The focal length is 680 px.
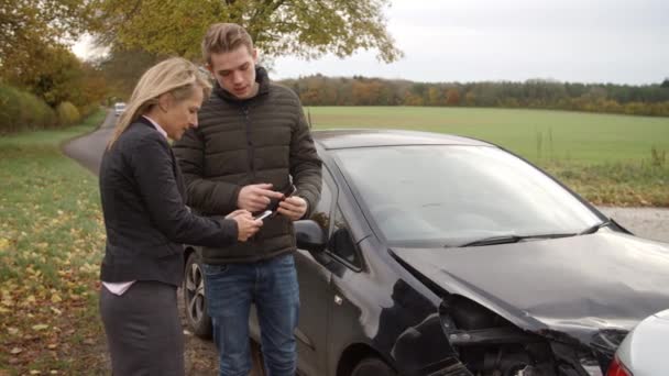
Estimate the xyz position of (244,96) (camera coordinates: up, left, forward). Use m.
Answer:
(0.42, 0.41, 3.07)

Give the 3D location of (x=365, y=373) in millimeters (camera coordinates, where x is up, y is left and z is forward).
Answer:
(-823, -139, 3008)

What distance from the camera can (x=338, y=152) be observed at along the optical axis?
3953 mm

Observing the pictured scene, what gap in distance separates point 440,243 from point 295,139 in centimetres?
87

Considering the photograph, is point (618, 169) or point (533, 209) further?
point (618, 169)

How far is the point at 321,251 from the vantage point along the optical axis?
345cm

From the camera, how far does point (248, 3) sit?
848 inches

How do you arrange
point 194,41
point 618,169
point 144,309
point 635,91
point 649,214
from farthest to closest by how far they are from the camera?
point 635,91 → point 194,41 → point 618,169 → point 649,214 → point 144,309

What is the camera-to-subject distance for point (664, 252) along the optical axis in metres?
3.43

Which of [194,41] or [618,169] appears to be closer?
[618,169]

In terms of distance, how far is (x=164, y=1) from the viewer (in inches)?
811

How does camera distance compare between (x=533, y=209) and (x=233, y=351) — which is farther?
(x=533, y=209)

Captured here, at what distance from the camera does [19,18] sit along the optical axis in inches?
852

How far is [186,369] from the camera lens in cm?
446

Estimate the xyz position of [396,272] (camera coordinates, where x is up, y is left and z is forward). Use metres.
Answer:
(-0.37, -0.28, 3.00)

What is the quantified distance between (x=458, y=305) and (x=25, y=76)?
24.7 metres

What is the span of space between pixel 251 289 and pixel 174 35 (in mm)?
19238

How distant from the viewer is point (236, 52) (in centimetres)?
296

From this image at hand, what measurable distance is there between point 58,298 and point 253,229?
393 centimetres

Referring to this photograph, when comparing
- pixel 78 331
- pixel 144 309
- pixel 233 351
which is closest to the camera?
pixel 144 309

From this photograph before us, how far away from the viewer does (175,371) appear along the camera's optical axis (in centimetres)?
244

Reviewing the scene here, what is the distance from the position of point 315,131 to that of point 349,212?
4.61 ft

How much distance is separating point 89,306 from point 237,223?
372 centimetres
